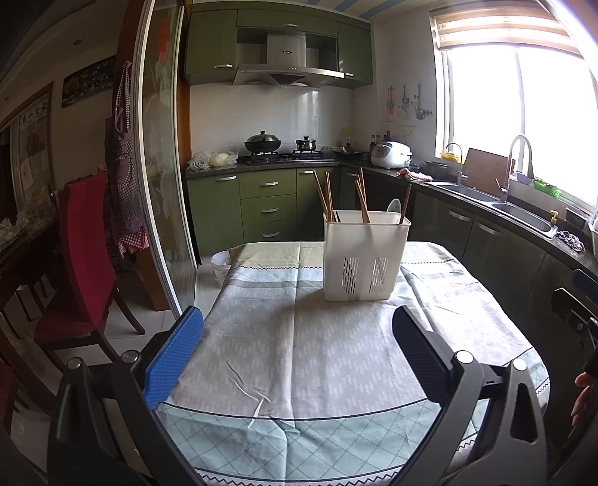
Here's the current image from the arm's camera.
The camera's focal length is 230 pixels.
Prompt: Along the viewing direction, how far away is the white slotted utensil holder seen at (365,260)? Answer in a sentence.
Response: Relative to the camera, the white slotted utensil holder seen at (365,260) sits at a depth of 1.2 feet.

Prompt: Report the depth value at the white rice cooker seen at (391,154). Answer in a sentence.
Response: The white rice cooker seen at (391,154) is at a depth of 5.0 feet.

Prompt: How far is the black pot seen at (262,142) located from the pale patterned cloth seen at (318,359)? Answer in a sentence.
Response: Going straight from the black pot seen at (262,142) to the pale patterned cloth seen at (318,359) covers 5.8 feet.

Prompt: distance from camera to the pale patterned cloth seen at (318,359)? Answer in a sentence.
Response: The pale patterned cloth seen at (318,359) appears at a camera distance of 1.0 feet.

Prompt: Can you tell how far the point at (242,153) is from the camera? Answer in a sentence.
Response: From where the picture was taken, the point at (242,153) is about 6.8 feet away.

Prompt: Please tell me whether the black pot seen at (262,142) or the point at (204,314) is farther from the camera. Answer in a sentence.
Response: Given the black pot seen at (262,142) and the point at (204,314), the farther one from the lens is the black pot seen at (262,142).

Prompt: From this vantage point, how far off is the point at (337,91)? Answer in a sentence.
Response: In camera coordinates, the point at (337,91) has a depth of 6.9 feet.

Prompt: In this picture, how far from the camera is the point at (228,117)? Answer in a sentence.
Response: The point at (228,117) appears at a camera distance of 6.2 feet.

